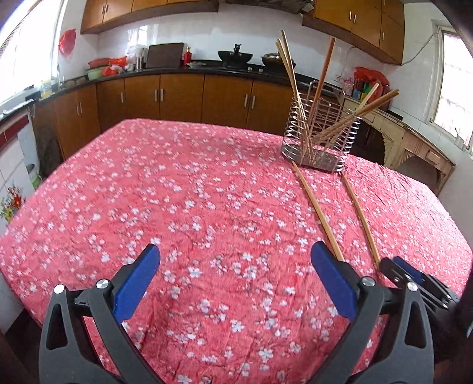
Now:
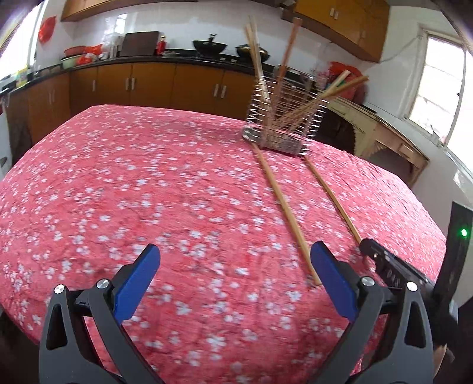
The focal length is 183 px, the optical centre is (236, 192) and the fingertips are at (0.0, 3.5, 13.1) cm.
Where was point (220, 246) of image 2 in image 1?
[269, 268]
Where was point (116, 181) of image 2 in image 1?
[163, 202]
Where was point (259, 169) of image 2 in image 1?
[300, 189]
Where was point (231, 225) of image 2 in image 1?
[278, 247]
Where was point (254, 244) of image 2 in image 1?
[300, 264]
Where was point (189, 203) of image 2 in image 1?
[239, 226]
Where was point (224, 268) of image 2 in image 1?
[274, 288]
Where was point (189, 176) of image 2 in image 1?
[235, 198]
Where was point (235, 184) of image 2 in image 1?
[280, 205]
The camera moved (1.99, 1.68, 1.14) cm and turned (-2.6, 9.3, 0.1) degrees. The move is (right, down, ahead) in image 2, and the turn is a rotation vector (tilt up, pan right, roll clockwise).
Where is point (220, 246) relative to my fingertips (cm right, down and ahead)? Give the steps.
Match in image 1: (269, 268)
Lens distortion: too large to triangulate
Depth: about 15.9 cm
Right of the camera: about -1.4 cm
Down from the camera: about 4.9 cm
Offset = (right, down, depth) - fingertips = (-1.4, 4.9, 15.9) - (0.0, 3.5, 13.1) = (-1.4, 1.4, 2.8) cm
Between the fingers? no
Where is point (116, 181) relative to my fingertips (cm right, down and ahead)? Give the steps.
Match in image 1: (163, 202)
Lens distortion: too large to triangulate
Depth: about 18.5 cm
Right of the camera: about -14.3 cm
Down from the camera: about -1.3 cm
Offset = (right, down, depth) - fingertips = (-14.3, -1.3, 18.5) - (0.0, 3.5, 13.1) = (-14.3, -4.8, 5.4) cm
Between the fingers? no
